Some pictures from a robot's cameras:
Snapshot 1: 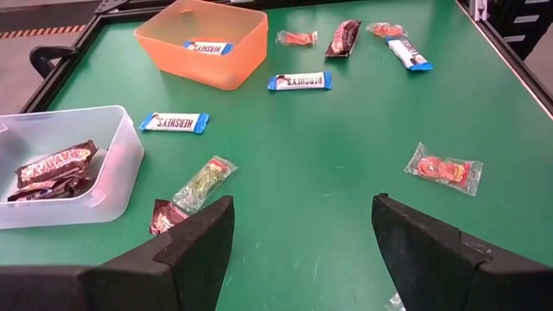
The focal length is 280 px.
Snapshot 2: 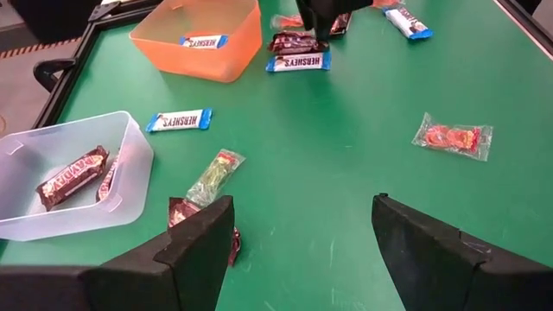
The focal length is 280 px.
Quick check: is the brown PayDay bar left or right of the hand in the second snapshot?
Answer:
left
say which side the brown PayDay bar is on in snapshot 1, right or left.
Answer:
left
